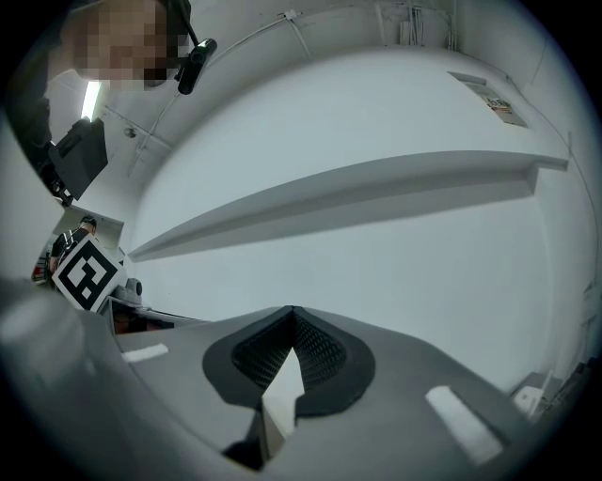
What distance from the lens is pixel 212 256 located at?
32.10 inches

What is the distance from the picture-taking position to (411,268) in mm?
409

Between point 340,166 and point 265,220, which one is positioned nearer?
point 340,166

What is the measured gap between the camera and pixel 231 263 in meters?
0.732

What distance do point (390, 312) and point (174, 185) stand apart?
1.762 meters

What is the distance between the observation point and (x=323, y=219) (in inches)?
22.81

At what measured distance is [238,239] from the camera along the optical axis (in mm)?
748

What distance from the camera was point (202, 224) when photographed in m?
0.835

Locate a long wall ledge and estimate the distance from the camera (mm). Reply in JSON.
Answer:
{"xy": [357, 193], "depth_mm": 543}

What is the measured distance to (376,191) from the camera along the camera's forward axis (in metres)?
0.515

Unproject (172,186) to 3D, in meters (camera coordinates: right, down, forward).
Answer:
(-1.194, -0.499, 1.048)

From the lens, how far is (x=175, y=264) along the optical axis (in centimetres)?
102.3

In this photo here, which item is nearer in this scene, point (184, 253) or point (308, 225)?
point (308, 225)

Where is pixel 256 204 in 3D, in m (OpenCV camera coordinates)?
(-0.193, -0.160, 0.635)

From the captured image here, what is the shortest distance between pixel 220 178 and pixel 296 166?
46.5 centimetres

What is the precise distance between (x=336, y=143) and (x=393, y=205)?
1.036 ft

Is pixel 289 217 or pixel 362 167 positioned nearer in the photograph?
pixel 362 167

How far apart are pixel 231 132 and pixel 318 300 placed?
3.688 ft
